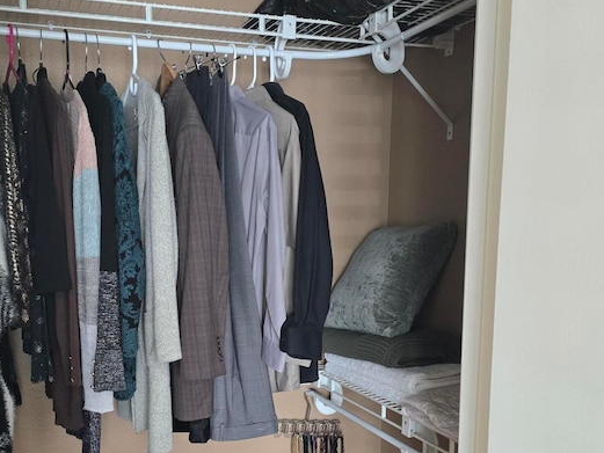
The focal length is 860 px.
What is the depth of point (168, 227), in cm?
187.3
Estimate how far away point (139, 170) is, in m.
1.90
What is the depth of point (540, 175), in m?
1.28
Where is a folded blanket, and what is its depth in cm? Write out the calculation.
Pixel: (394, 346)
Opposite edges: (322, 343), (459, 350)
Span in the image = sqrt((459 - 322)^2 + (350 - 343)^2) = 137 px
Actual span: about 33.8 cm
Depth = focal length * actual span / span in the image = 860 * 33.8 / 137 = 212.2 cm
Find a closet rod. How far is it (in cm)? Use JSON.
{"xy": [177, 45], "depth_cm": 202.1}
